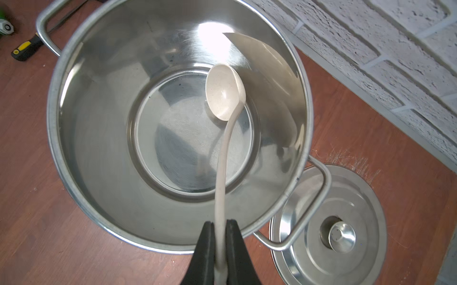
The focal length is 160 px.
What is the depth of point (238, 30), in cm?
21.2
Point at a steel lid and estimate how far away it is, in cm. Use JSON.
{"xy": [337, 253], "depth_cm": 32.0}
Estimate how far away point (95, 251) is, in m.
0.287
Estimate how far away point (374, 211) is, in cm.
34.7
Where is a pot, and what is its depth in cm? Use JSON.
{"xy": [135, 131], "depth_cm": 30.6}
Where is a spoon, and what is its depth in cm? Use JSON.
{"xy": [224, 87], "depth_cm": 25.7}
